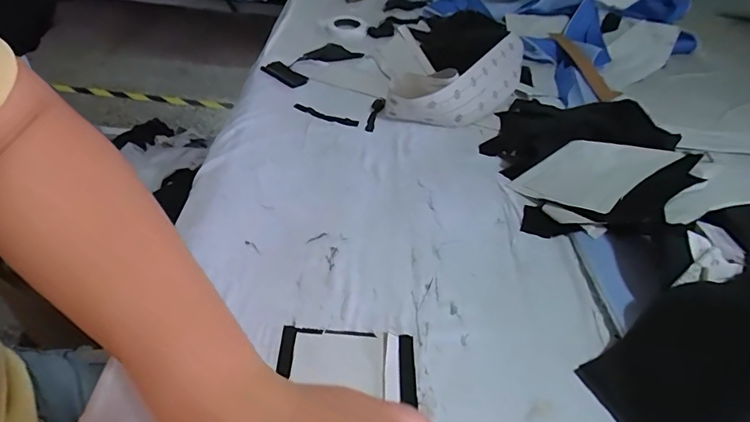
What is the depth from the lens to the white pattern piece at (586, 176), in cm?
42.8
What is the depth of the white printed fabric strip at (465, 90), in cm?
54.0
